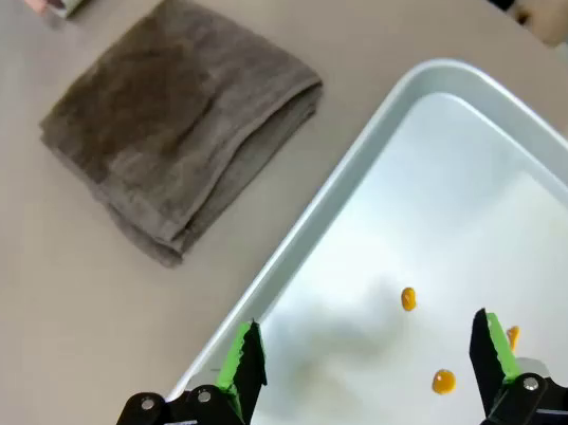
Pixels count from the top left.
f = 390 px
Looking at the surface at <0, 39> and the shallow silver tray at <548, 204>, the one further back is the surface at <0, 39>.
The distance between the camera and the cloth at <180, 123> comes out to 253 mm.
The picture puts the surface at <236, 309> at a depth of 214 mm.
